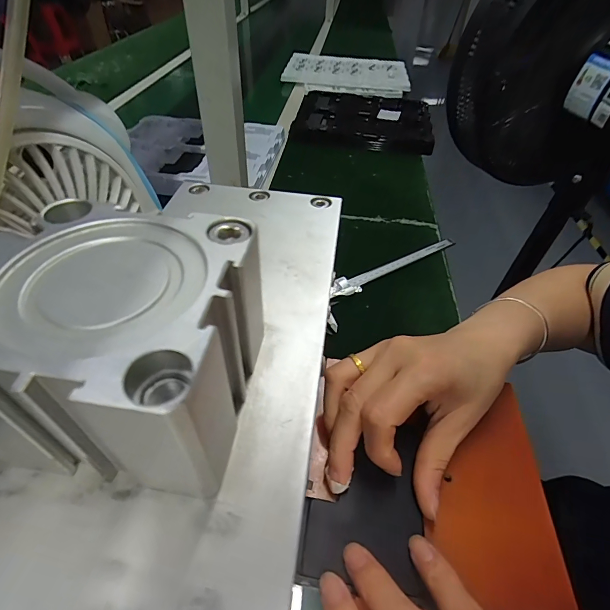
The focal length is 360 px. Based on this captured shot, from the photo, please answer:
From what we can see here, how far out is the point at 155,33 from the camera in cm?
119.9

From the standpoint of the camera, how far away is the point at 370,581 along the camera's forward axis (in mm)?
164

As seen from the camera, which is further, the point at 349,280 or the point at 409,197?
the point at 409,197

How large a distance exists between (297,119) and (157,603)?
0.914m

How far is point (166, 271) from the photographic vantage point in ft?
0.257

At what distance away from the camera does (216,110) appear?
16.29 inches

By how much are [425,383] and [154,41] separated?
148.7cm

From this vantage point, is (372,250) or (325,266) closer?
(325,266)

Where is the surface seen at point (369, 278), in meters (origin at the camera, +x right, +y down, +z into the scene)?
(0.088, -0.036, 0.498)

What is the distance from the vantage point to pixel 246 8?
207.2cm

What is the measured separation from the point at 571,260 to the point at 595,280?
35.2 centimetres

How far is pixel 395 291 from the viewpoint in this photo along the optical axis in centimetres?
48.9

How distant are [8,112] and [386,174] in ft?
2.136

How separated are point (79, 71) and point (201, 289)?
1.417m

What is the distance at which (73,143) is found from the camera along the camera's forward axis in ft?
0.928

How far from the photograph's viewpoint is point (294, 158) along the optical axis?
0.716 metres

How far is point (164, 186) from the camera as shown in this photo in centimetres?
61.2

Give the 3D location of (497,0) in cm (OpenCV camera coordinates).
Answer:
(23.3, -37.0, 44.2)

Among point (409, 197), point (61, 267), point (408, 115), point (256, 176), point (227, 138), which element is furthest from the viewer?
point (408, 115)

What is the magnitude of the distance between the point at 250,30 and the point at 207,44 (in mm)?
2238

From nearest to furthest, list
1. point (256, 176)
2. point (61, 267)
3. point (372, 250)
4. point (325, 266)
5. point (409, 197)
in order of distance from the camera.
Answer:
point (61, 267) → point (325, 266) → point (372, 250) → point (256, 176) → point (409, 197)

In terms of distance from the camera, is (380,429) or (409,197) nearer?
(380,429)

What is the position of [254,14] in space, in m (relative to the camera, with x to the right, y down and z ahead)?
(-0.282, -1.612, 2.026)
